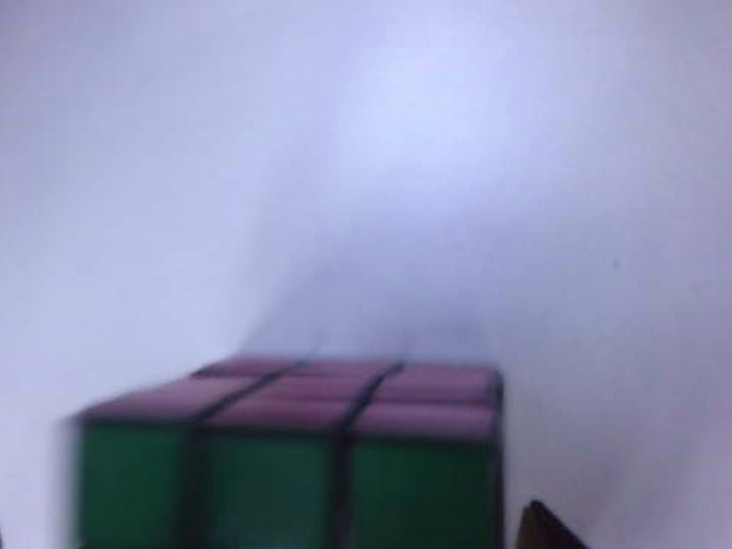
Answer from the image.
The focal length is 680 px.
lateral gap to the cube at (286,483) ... 0.5 cm right
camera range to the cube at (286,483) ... 8.1 cm
